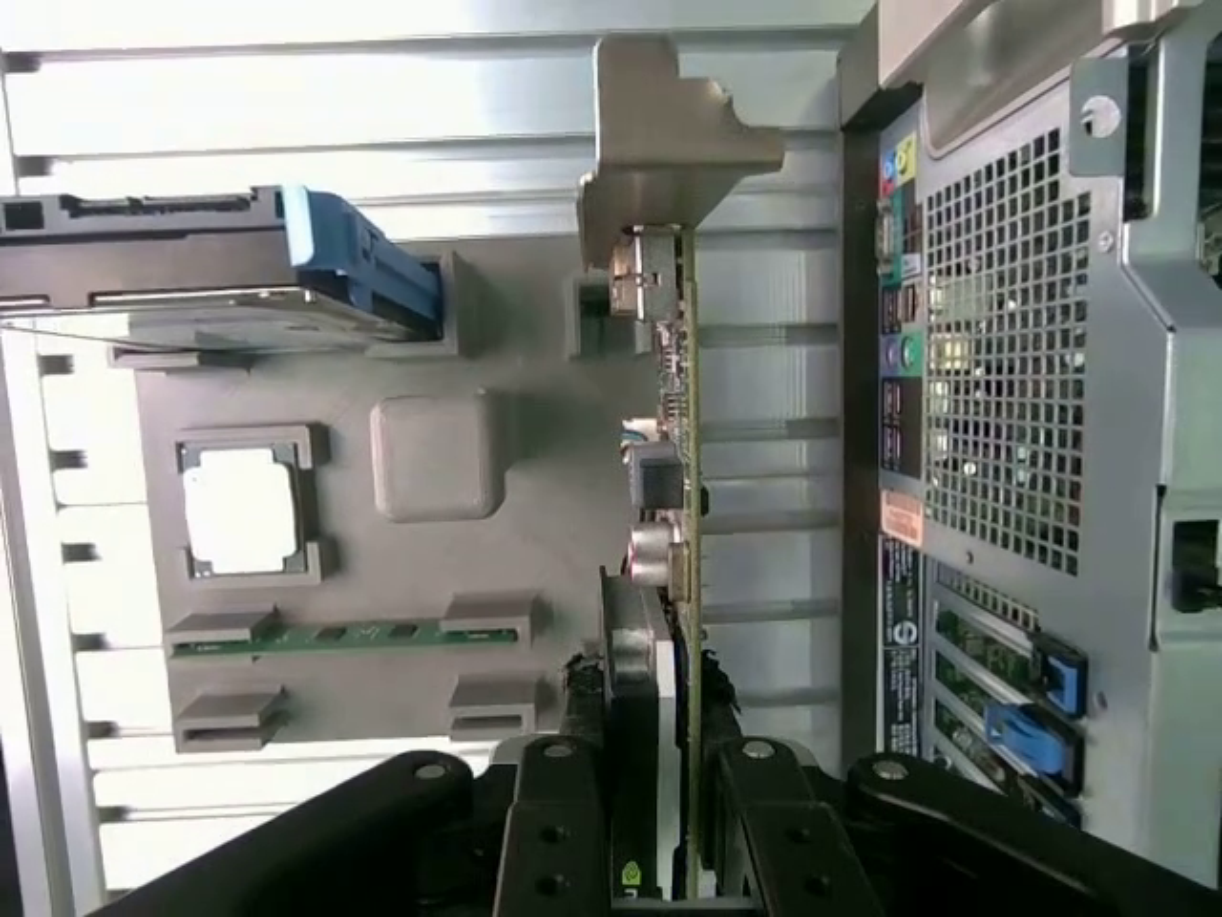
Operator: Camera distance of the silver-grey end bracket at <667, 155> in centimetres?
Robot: 10.8 cm.
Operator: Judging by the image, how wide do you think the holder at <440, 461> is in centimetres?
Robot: 3.0 cm.
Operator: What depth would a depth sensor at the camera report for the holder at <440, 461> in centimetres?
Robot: 17.4 cm.
